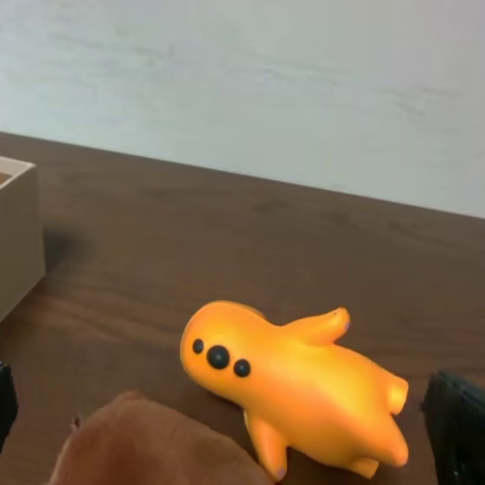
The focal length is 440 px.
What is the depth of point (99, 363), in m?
0.31
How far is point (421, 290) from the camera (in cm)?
43.8
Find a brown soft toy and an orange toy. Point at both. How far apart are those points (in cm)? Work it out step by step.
Brown soft toy: at (140, 445), depth ≈ 19.2 cm
Orange toy: at (317, 395), depth ≈ 23.6 cm
Difference in the image plane ≈ 8.8 cm
Depth difference = 23.6 - 19.2 = 4.4 cm
Total distance = sqrt(difference in the image plane^2 + depth difference^2) = sqrt(8.8^2 + 4.4^2) = 9.8 cm
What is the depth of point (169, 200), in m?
0.53
